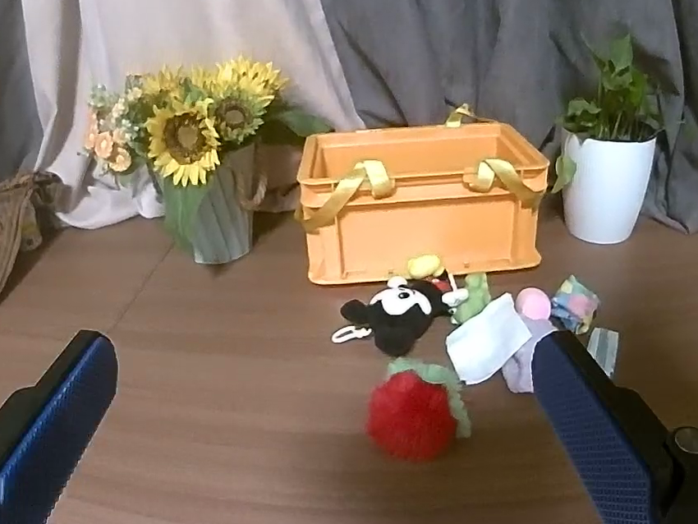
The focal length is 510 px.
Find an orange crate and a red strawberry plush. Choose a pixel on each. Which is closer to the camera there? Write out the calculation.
Orange crate: at (416, 202), depth ≈ 56.4 cm
Red strawberry plush: at (410, 413), depth ≈ 35.6 cm
Depths: 35.6 < 56.4
Answer: red strawberry plush
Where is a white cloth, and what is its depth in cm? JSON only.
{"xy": [485, 337], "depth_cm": 45.1}
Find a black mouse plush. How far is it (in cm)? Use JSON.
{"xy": [401, 306], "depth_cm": 48.3}
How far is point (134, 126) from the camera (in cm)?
55.3
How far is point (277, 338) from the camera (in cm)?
52.5
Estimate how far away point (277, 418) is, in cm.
41.8
